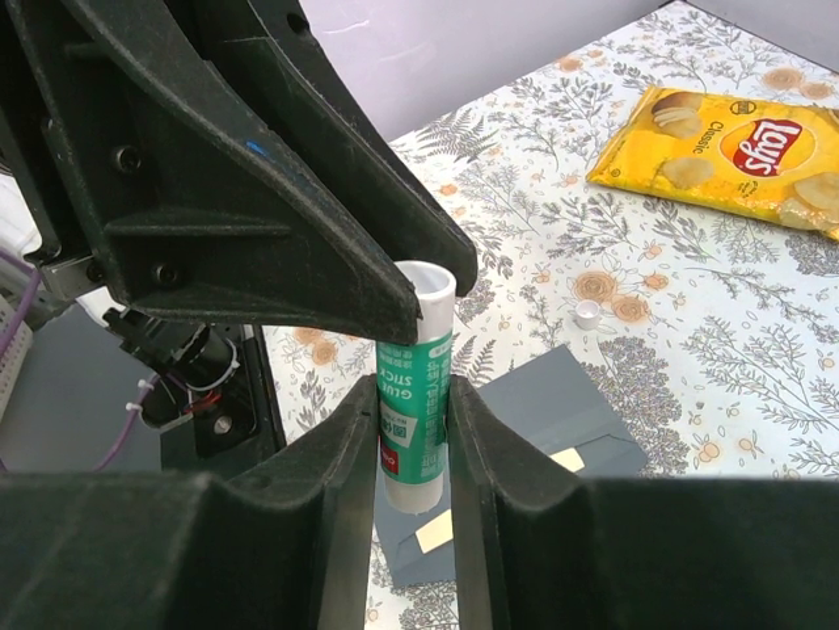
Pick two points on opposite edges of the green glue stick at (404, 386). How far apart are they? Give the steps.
Physical span: about 1.7 cm
Edges: (378, 385), (447, 389)
Span in the image = sqrt((447 - 378)^2 + (389 - 385)^2) = 69 px
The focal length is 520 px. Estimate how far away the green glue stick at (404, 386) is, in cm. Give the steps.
Depth = focal length * physical span / span in the image = 520 * 1.7 / 69 = 12.8 cm
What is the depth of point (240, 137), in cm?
10.4
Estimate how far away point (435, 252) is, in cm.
12.5
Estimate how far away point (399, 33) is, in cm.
68.0
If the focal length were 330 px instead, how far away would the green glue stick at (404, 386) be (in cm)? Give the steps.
Depth = focal length * physical span / span in the image = 330 * 1.7 / 69 = 8.1 cm
